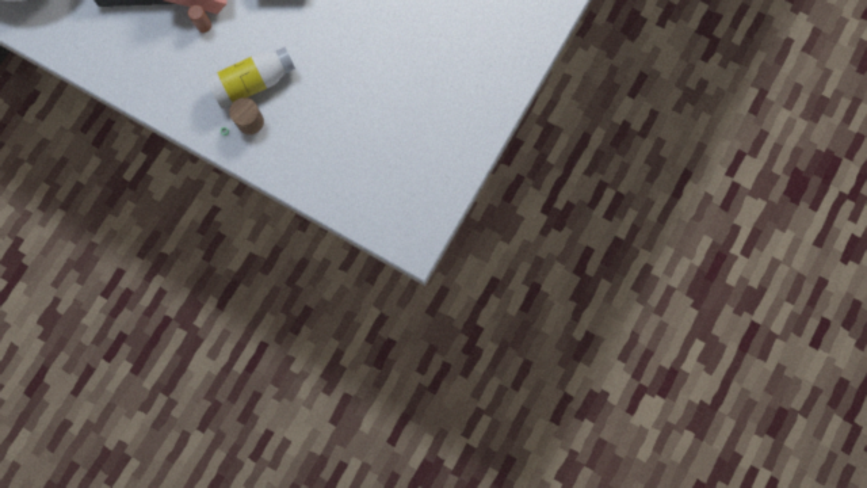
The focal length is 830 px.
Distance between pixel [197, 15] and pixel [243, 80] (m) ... 0.106 m
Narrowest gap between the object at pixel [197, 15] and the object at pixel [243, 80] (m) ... 0.068 m
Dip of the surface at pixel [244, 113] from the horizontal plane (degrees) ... 0°
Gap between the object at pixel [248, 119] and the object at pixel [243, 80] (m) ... 0.006 m
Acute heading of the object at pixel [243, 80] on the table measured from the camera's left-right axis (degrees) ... 26°
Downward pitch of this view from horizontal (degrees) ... 78°
